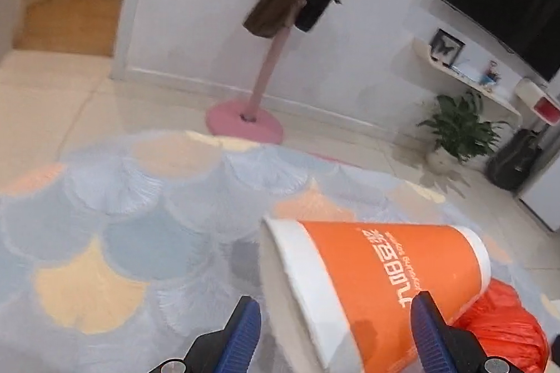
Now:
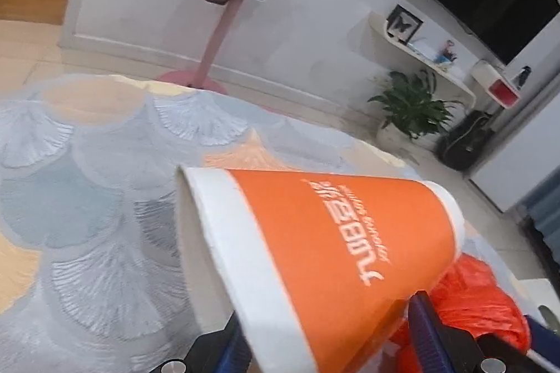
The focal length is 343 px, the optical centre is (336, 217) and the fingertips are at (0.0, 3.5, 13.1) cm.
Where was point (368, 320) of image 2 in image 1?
[405, 335]
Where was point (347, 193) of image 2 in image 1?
[390, 238]
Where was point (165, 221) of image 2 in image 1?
[247, 258]
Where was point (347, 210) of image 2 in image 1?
[390, 252]
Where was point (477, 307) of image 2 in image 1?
[503, 324]
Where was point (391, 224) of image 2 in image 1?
[424, 261]
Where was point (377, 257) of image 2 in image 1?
[412, 287]
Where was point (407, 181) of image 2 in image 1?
[439, 226]
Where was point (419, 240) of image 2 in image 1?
[448, 273]
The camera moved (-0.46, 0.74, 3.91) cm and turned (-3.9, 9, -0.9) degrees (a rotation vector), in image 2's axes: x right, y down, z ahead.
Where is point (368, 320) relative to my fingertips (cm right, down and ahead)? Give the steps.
In image 1: (405, 335)
Lens distortion: too large to triangulate
Depth by eye ≈ 10.8 cm
Right of the camera ≈ 1.0 cm
Down from the camera ≈ 3.4 cm
Offset = (right, down, depth) − fingertips = (1.0, 3.4, 10.8) − (0.0, 3.5, 13.1) = (1.0, -0.1, -2.3) cm
Between the fingers? yes
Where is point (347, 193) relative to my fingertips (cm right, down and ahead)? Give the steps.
In image 1: (390, 238)
Lens distortion: small
Without the rotation = (390, 238) rotated by (3.9, -9, 0.9) degrees = (335, 215)
Shift in y = 215 − 193 = 22 px
Pixels from centre = 215 − 217 = -2 px
Depth = (focal length × move down − pixels from centre × move ahead) ÷ shift = (343 × 0.74 − (-2) × 3.91) ÷ 22 = (253.82 − (-7.82)) ÷ 22 = 261.64 ÷ 22 = 11.9 cm
Right of the camera = (x − centre x) × depth ÷ focal length = (347 − 336) × 11.9 ÷ 343 = 0.4 cm
Down from the camera = (y − centre y) × depth ÷ focal length = (193 − 217) × 11.9 ÷ 343 = -0.8 cm
Offset = (right, down, depth) − fingertips = (0.4, -0.8, 11.9) − (0.0, 3.5, 13.1) = (0.4, -4.3, -1.2) cm
Between the fingers? no
